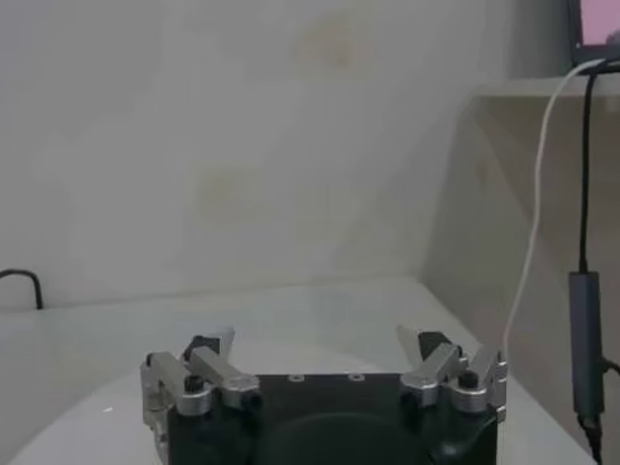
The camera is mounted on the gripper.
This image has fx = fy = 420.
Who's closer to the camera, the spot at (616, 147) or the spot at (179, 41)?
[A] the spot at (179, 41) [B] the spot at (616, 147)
A
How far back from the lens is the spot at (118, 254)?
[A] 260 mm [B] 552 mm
B
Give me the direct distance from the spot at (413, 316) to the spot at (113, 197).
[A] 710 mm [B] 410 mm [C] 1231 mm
B
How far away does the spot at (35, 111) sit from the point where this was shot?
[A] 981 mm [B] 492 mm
B
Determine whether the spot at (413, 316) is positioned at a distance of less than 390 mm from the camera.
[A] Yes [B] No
B
